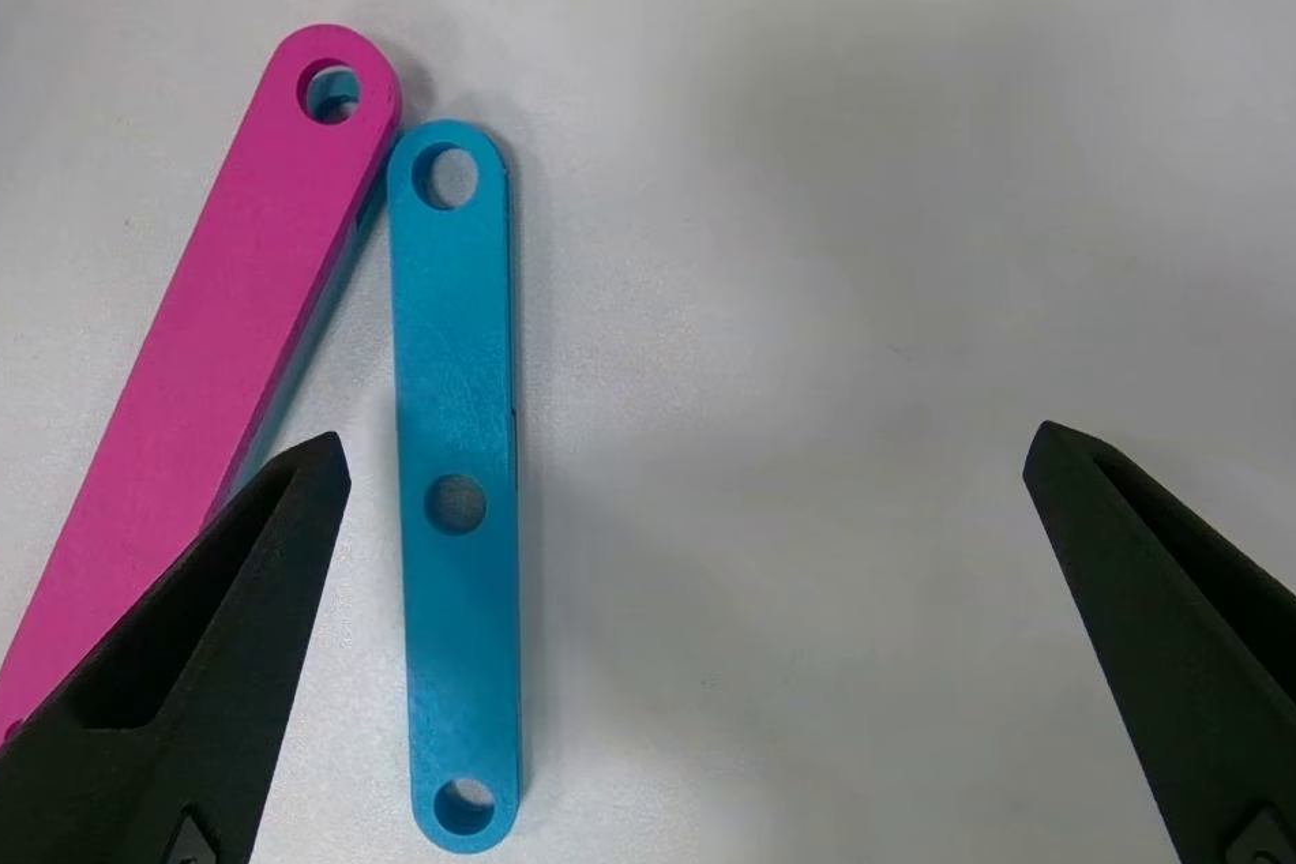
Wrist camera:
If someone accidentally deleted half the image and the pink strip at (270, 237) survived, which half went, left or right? Right.
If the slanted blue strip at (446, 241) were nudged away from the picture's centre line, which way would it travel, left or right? Left.
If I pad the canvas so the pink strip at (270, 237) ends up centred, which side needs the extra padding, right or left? Left.
